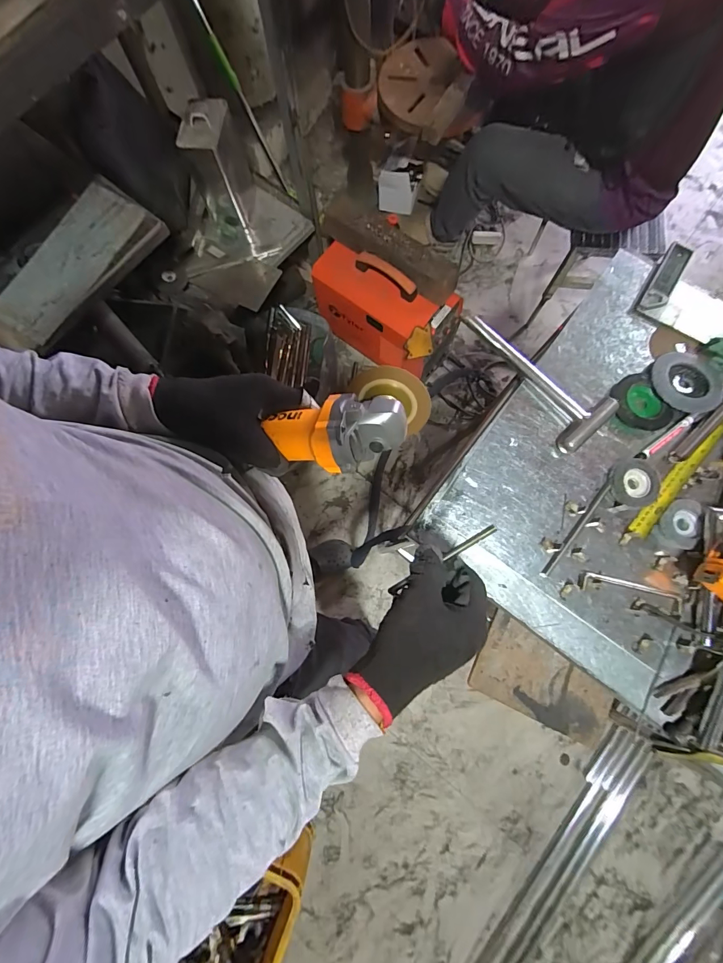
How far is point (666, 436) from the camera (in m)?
0.52
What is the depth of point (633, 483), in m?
0.51
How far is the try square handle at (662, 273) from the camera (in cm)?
56.7
